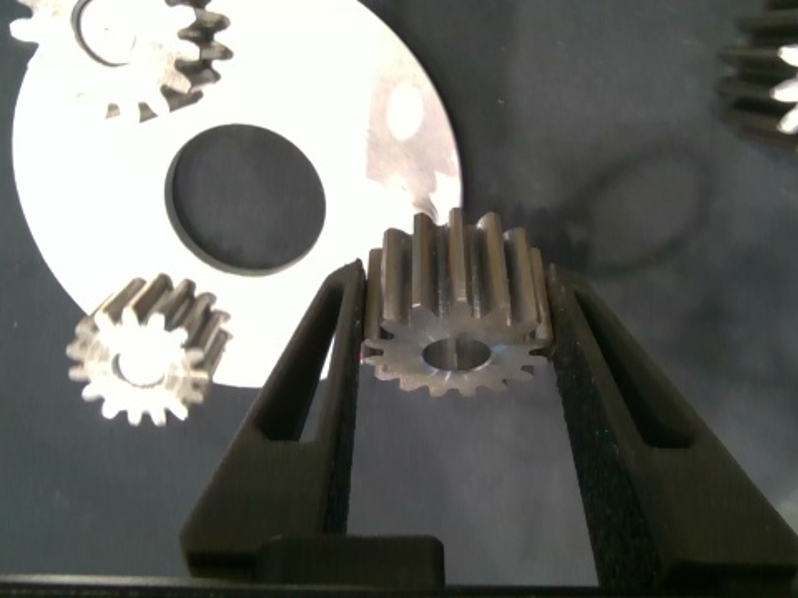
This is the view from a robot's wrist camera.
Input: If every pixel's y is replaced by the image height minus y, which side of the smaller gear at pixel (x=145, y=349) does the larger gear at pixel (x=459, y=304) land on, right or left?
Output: right
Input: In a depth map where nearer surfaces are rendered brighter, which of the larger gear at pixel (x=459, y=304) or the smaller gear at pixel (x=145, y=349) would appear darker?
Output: the smaller gear
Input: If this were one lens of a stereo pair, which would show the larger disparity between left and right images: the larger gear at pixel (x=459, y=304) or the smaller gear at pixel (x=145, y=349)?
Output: the larger gear
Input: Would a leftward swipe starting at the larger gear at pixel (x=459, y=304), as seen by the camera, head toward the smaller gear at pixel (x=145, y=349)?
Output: yes
